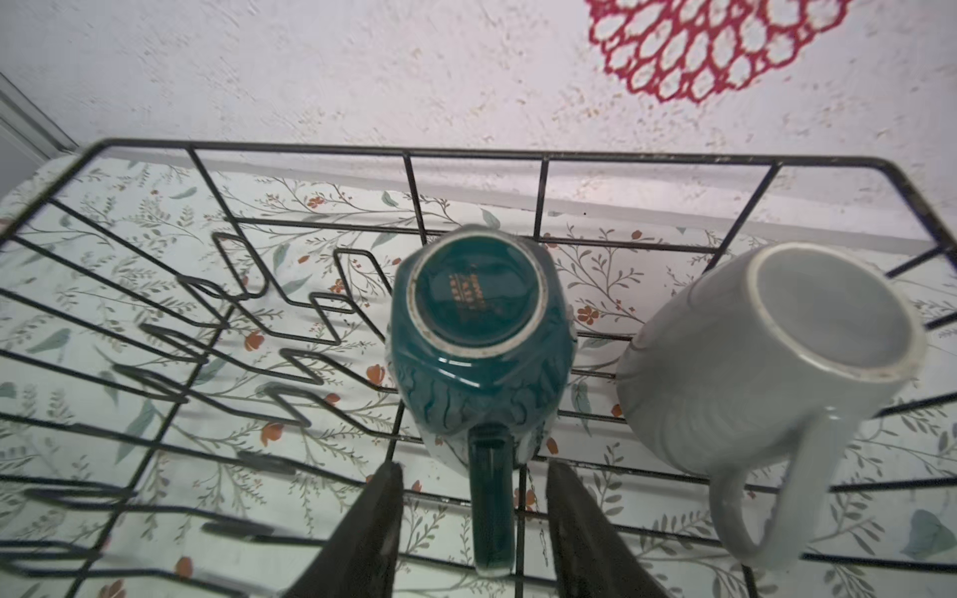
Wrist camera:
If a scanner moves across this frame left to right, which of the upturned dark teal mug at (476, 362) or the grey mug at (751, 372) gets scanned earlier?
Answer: the upturned dark teal mug
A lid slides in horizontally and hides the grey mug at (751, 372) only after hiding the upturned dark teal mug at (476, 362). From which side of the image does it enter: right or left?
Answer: left
